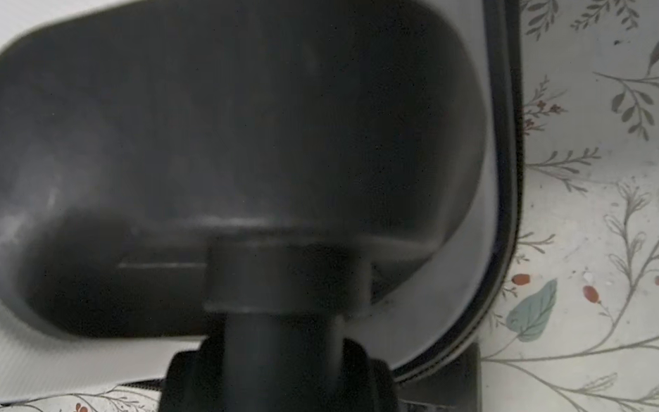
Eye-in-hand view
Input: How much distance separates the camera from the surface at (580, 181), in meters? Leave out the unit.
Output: 0.254
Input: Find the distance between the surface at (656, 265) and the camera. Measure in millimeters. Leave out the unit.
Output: 240
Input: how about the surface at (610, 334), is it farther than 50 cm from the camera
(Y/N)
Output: N
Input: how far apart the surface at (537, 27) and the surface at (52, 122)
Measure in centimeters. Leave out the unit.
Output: 26.6
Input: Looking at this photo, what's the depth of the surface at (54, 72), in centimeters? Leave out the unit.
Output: 6.1
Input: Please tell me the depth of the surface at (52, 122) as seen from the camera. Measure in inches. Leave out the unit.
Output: 2.4
